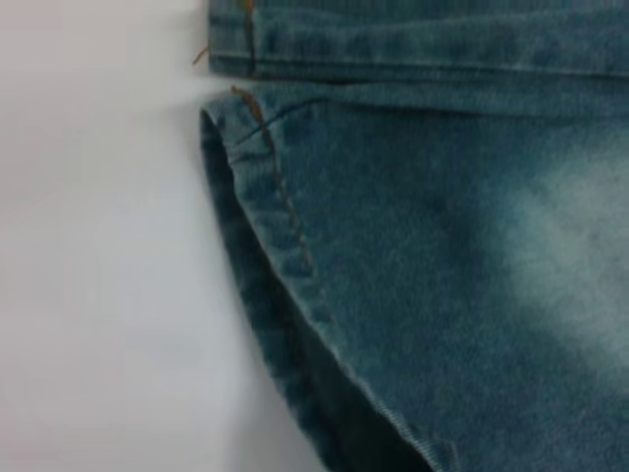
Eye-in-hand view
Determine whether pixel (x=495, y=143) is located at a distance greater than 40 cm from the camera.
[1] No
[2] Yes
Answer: 1
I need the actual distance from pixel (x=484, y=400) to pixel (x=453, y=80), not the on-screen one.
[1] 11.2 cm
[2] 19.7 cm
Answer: 1
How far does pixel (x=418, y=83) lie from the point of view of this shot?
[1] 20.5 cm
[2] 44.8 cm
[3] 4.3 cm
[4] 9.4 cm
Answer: 1
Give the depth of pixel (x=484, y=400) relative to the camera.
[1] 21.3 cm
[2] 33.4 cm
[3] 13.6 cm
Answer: 1
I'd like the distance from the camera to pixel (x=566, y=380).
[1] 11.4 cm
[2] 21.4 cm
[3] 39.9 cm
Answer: 2
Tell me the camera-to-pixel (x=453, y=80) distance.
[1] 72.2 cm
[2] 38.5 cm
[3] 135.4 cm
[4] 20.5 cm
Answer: 4
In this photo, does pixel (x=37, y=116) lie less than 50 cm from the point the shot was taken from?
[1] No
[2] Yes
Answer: 2
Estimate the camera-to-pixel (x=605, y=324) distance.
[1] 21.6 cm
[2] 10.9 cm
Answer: 1
